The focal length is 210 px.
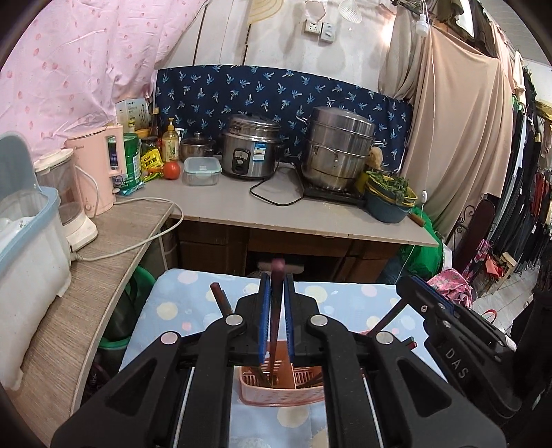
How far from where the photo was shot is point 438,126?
0.83 m

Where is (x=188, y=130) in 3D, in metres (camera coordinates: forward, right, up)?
(1.035, -0.494, 0.524)

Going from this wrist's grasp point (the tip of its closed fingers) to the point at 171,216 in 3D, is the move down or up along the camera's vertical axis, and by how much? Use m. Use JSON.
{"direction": "up", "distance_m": 0.056}

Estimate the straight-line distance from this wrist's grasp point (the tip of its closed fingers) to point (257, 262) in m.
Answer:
1.02

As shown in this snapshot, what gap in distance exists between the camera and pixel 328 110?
70.8cm

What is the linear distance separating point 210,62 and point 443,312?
1.32 meters

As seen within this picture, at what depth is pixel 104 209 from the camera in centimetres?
47.8

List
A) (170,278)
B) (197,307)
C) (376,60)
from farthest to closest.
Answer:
(376,60)
(170,278)
(197,307)

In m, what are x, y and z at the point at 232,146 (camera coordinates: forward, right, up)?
(0.806, -0.177, 0.311)

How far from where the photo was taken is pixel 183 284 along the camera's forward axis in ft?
1.43

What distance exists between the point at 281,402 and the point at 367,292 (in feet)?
1.18

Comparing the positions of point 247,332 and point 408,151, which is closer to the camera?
point 247,332

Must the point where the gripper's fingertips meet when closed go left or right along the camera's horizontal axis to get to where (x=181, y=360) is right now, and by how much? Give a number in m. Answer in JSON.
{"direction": "left", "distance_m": 0.034}

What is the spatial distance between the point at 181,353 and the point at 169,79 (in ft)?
4.08

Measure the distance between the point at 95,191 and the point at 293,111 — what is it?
949 millimetres

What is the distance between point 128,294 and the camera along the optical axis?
52.8 cm

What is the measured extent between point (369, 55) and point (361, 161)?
0.80 m

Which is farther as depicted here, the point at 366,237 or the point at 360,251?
the point at 360,251

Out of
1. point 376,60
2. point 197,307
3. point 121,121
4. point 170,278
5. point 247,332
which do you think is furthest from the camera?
point 376,60

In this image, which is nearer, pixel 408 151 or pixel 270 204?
pixel 270 204

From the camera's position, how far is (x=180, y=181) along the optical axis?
78.3 centimetres

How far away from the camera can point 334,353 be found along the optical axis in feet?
0.19

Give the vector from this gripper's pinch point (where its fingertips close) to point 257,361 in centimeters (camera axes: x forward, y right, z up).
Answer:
(-6.8, -0.7, -1.3)

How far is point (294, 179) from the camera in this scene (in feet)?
3.28

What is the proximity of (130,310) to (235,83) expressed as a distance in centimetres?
107.8

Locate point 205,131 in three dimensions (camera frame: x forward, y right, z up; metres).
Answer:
(1.040, -0.388, 0.506)

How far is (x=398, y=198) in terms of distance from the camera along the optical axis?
27.40 inches
